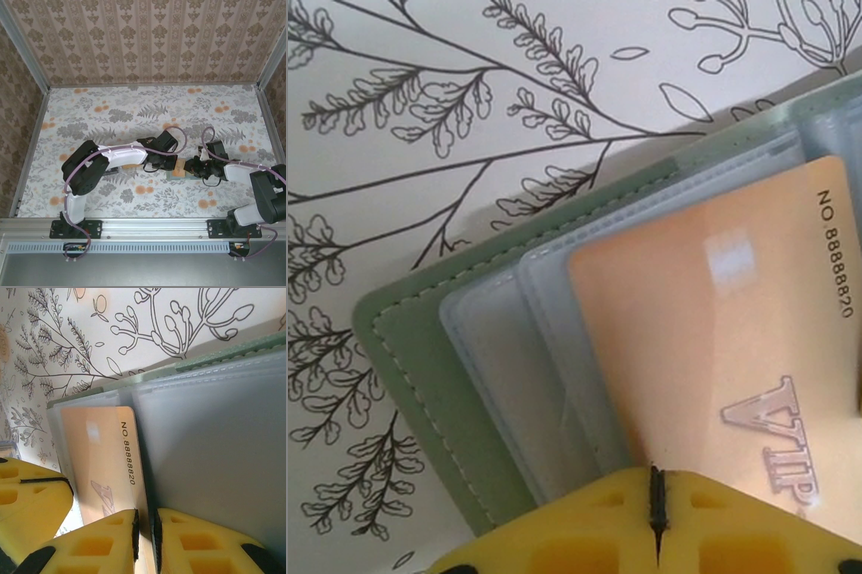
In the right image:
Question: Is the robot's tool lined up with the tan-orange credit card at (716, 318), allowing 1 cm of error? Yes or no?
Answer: no

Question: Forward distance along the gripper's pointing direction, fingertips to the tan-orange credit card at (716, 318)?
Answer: 2.0 cm

